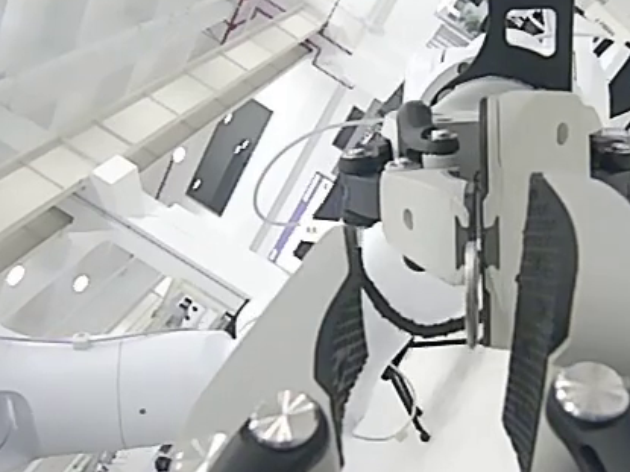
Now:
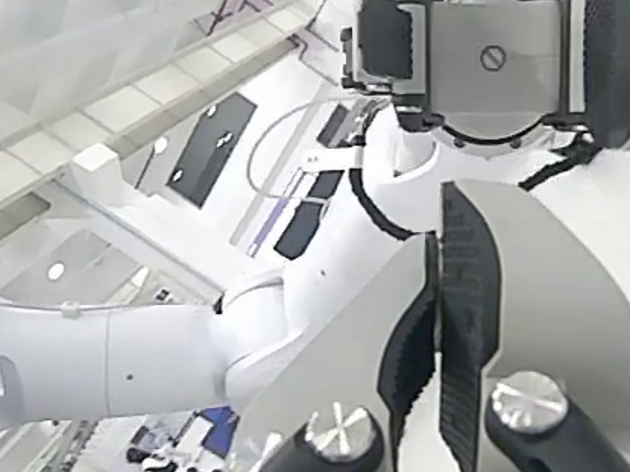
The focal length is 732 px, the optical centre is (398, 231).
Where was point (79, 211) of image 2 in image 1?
[101, 223]
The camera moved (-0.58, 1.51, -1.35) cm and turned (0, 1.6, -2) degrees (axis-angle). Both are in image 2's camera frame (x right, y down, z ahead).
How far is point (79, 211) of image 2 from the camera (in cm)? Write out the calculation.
In image 1: (101, 223)
Lens distortion: too large to triangulate
Depth ~ 526.5 cm
